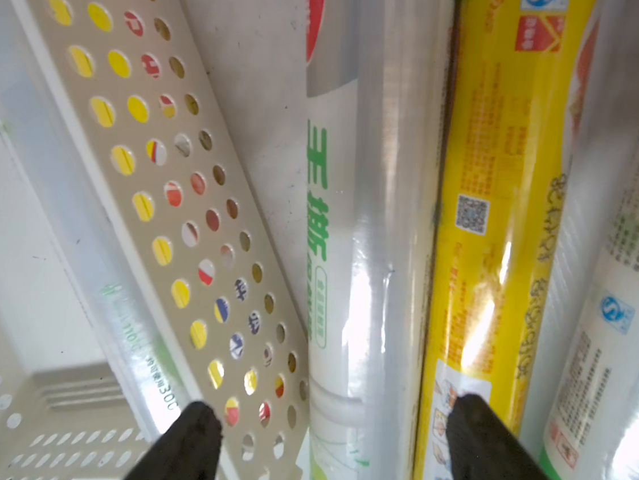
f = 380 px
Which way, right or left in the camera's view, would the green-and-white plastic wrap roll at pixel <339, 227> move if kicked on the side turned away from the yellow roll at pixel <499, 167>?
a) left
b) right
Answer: b
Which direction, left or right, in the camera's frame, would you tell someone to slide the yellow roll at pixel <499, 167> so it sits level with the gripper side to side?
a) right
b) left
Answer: b
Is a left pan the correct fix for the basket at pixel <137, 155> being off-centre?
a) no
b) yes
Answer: b
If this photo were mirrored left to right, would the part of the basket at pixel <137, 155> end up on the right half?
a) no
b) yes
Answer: b
